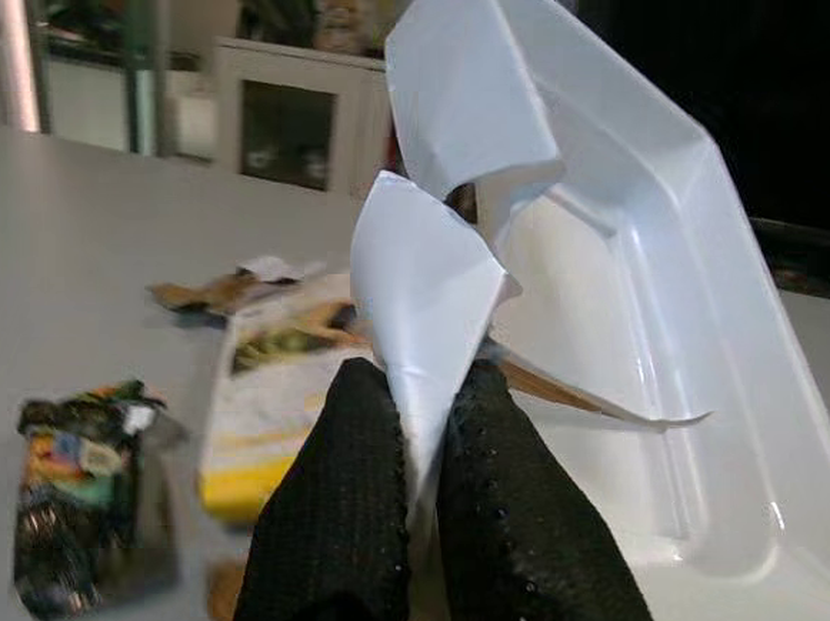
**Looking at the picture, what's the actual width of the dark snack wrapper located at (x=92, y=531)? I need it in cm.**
6 cm.

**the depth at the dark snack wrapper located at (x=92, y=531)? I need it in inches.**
9 in.

